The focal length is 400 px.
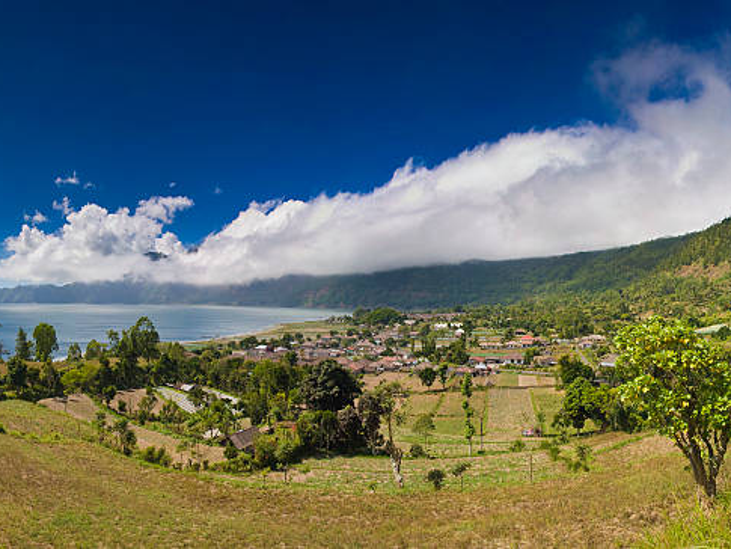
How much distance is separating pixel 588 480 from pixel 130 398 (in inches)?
2285

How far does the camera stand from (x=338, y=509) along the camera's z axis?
18.7 metres

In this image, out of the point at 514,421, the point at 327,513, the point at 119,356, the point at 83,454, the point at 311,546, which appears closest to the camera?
the point at 311,546

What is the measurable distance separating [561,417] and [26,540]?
4472cm

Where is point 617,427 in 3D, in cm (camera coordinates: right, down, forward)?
(2354, 1460, 3973)

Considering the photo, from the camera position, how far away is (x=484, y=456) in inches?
1340

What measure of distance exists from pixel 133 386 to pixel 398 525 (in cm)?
6365

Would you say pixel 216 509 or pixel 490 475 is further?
pixel 490 475

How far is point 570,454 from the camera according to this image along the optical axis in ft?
99.5

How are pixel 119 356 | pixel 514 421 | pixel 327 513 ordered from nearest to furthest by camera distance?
pixel 327 513 < pixel 514 421 < pixel 119 356

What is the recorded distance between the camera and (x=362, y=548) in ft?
42.6

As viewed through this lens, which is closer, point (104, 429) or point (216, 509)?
point (216, 509)

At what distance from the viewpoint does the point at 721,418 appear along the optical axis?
707cm

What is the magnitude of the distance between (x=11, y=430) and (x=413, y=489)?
110ft

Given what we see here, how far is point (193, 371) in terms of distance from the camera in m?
71.3

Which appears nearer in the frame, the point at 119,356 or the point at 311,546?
the point at 311,546

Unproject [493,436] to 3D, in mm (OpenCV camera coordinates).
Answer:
(13628, 17725, 44342)

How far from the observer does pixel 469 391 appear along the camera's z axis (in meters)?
63.6

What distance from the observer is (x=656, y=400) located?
7604 mm

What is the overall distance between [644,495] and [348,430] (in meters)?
26.6

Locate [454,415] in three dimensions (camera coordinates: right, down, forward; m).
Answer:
(11.74, 19.29, 54.96)

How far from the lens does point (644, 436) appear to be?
31.1 metres

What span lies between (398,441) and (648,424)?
37.7 metres
